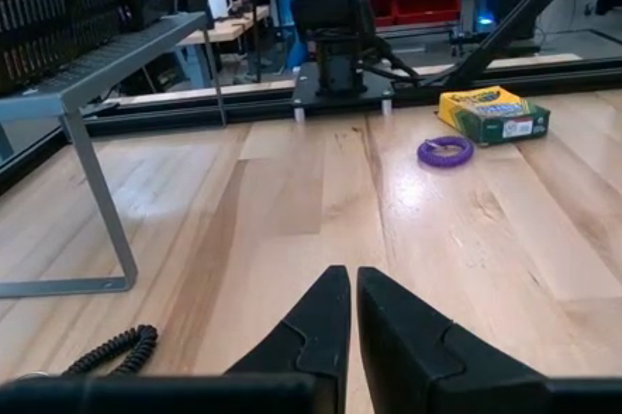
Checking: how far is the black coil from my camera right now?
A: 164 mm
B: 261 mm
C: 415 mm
B

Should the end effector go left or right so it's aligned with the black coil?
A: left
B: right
A

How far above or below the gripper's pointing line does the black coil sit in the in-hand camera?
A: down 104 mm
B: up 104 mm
A

